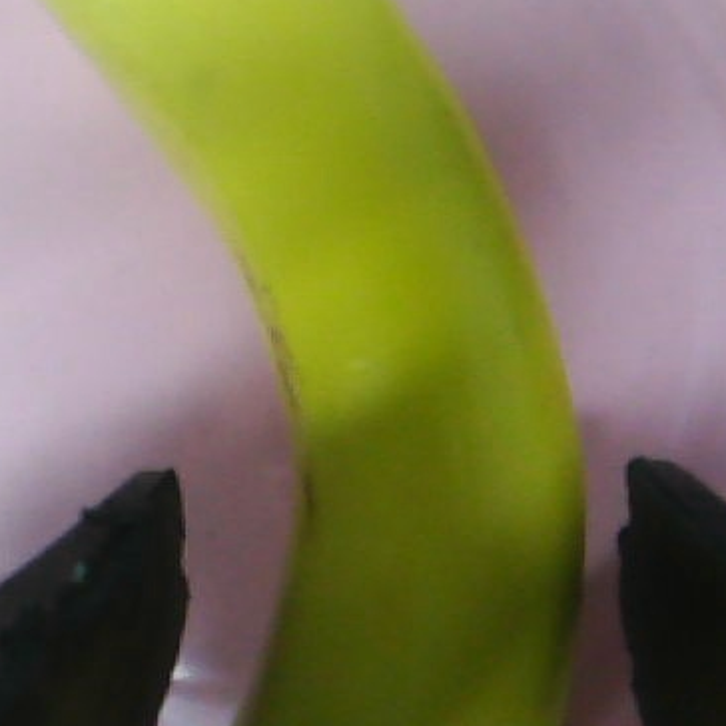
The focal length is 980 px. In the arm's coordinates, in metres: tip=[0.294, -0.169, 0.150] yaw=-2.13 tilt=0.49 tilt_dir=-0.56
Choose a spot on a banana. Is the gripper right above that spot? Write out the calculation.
Banana: at (407, 701)
Going straight down, the gripper lands at: (394, 582)
Offset right in the image ≈ 0.002 m
Offset up in the image ≈ -0.011 m
Image right, in the arm's axes = (cos(yaw), sin(yaw)) = (cos(-2.13), sin(-2.13)) = (-0.531, -0.848)
Image up, in the arm's axes = (-sin(yaw), cos(yaw)) = (0.848, -0.531)
Move = offset right × image right + offset up × image up = 0.002 × (-0.531, -0.848) + (-0.011) × (0.848, -0.531) = (-0.010, 0.004) m
Target = tip + move = (0.294, -0.169) + (-0.010, 0.004) = (0.284, -0.165) m
Length of the move = √((-0.010)² + 0.004²) = 0.011 m
Lined up (within 0.02 m)? 0.011 < 0.02, so yes
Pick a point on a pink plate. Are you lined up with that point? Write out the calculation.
Pink plate: at (691, 58)
Going straight down, the gripper lands at: (394, 582)
Offset right in the image ≈ 0.044 m
Offset up in the image ≈ 0.076 m
Image right, in the arm's axes = (cos(yaw), sin(yaw)) = (cos(-2.13), sin(-2.13)) = (-0.531, -0.848)
Image up, in the arm's axes = (-sin(yaw), cos(yaw)) = (0.848, -0.531)
Move = offset right × image right + offset up × image up = 0.044 × (-0.531, -0.848) + 0.076 × (0.848, -0.531) = (0.041, -0.078) m
Target = tip + move = (0.294, -0.169) + (0.041, -0.078) = (0.335, -0.247) m
Length of the move = √(0.041² + (-0.078)²) = 0.088 m
Lined up (within 0.02 m)? 0.088 ≥ 0.02, so no
